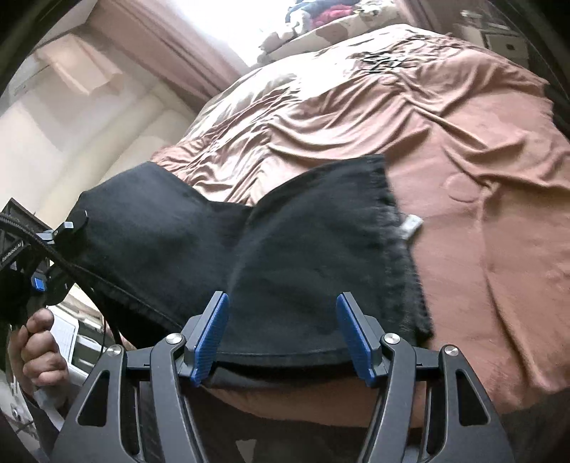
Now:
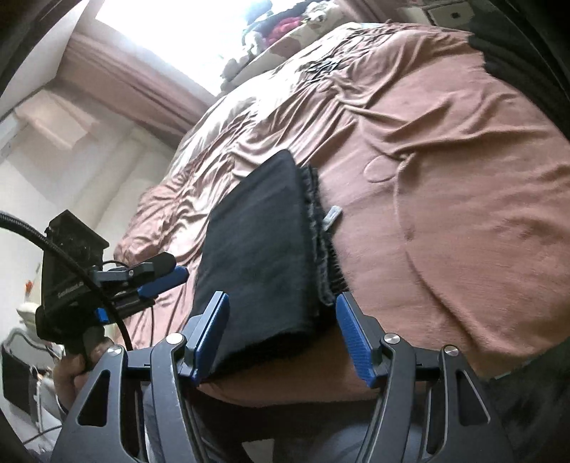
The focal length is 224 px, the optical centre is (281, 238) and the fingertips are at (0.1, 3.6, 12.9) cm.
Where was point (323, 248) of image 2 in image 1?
[402, 259]
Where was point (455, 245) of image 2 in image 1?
[527, 286]
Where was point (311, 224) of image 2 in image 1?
[389, 228]
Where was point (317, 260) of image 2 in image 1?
[392, 271]
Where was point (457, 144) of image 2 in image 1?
[533, 188]
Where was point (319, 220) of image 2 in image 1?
[396, 226]
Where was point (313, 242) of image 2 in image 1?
[390, 249]
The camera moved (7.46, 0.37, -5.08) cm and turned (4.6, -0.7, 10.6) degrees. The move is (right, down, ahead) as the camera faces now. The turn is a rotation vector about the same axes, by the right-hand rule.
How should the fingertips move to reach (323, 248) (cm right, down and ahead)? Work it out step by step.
Match in image 1: (402, 259)
Lens distortion: too large to triangulate
Estimated depth ≈ 22.4 cm
Right of the camera = (x − centre x) × depth ÷ focal length = (323 − 281) × 22.4 ÷ 224 = 4.2 cm
Down from the camera = (y − centre y) × depth ÷ focal length = (248 − 238) × 22.4 ÷ 224 = 1.0 cm
From the fingertips = (right, down, depth) − fingertips = (4.2, 1.0, 22.4) − (0.1, 3.6, 12.9) = (4.1, -2.6, 9.5) cm
Would the fingertips close on that exact spot? no
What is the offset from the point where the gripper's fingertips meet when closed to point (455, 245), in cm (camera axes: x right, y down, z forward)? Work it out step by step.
Match in image 1: (527, 286)
Lens distortion: too large to triangulate
Estimated depth ≈ 13.8 cm
Right of the camera ≈ 13.9 cm
Down from the camera ≈ 0.5 cm
From the fingertips = (right, down, depth) − fingertips = (13.9, 0.5, 13.8) − (0.1, 3.6, 12.9) = (13.8, -3.1, 0.9) cm
Would the fingertips close on that exact spot? no
